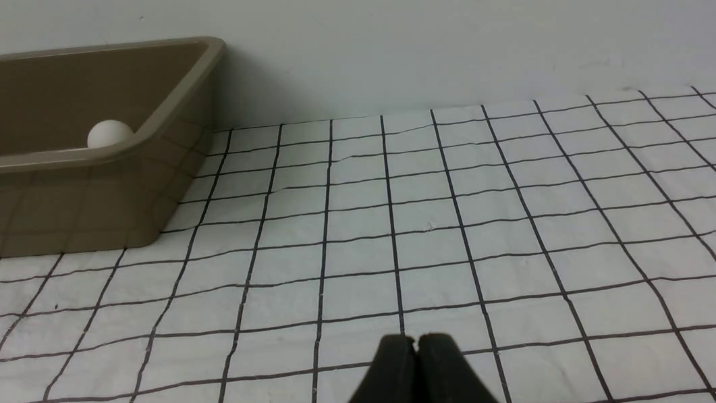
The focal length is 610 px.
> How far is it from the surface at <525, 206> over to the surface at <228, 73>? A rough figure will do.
Close to 0.33 m.
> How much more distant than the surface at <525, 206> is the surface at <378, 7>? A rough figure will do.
About 0.11 m.
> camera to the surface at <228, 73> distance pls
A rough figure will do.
It's roughly 0.62 m from the lens.
